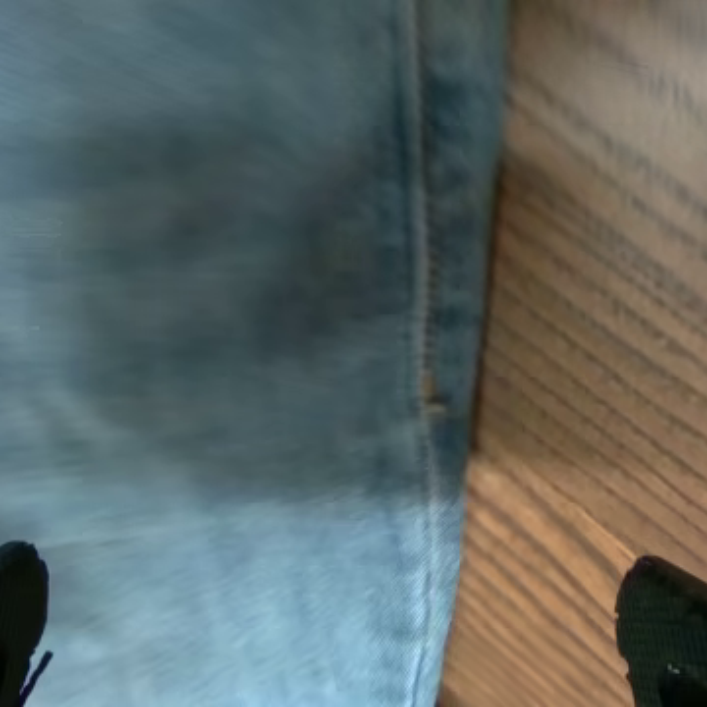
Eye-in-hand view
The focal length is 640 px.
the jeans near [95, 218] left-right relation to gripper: left
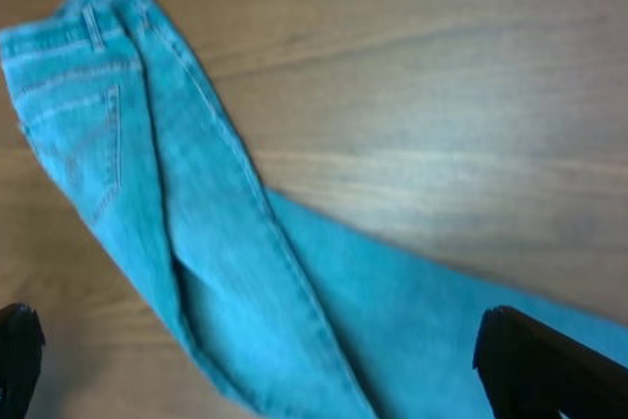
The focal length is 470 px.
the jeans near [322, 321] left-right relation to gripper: right
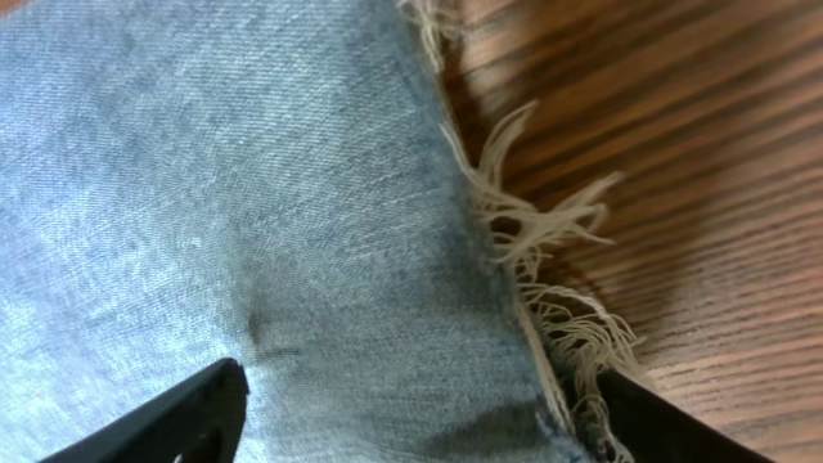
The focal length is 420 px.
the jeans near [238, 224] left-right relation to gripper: left
